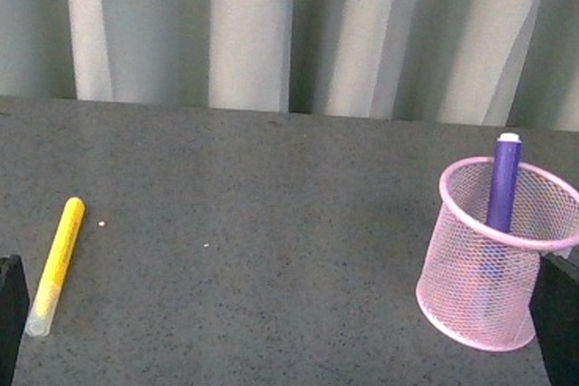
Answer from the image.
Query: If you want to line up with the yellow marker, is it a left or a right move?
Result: left
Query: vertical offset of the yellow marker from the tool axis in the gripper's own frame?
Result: 0.227 metres down
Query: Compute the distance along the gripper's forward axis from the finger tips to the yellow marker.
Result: 0.223 metres
